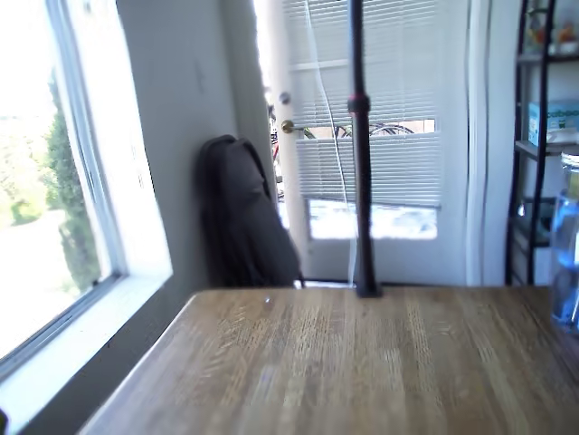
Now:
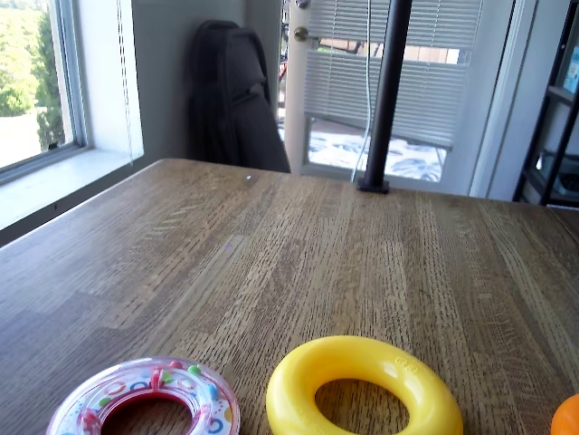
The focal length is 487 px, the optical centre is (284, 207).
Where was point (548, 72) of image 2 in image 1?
[512, 129]
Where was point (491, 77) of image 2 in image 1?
[463, 140]
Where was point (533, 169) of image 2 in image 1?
[517, 215]
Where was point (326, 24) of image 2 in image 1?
[308, 115]
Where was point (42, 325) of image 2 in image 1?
out of view
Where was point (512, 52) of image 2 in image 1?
[476, 116]
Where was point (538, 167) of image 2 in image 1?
[521, 213]
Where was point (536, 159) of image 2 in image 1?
[517, 206]
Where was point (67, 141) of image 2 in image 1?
[105, 275]
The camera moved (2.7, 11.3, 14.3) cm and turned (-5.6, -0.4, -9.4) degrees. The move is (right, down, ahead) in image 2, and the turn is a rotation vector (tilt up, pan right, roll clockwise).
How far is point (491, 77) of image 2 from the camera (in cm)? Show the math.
In image 1: (463, 140)
Lens distortion: small
With the camera's turn undone = (463, 140) rotated by (5.6, 0.4, 9.4) degrees = (482, 122)
Shift in y = 122 - 77 = 45 px
Pixels from centre = 122 - 207 = -85 px
Depth = (focal length * move down - pixels from centre * move ahead) / shift = (487 * 11.3 - (-85) * 14.3) / 45 = (5503.1 - (-1215.5)) / 45 = 6718.6 / 45 = 149.3 cm
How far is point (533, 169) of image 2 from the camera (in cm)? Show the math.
In image 1: (517, 215)
Lens distortion: small
With the camera's turn undone = (517, 215) rotated by (5.6, 0.4, 9.4) degrees = (520, 206)
Shift in y = 206 - 169 = 37 px
Pixels from centre = 206 - 207 = -1 px
Depth = (focal length * move down - pixels from centre * move ahead) / shift = (487 * 11.3 - (-1) * 14.3) / 37 = (5503.1 - (-14.3)) / 37 = 5517.4 / 37 = 149.1 cm
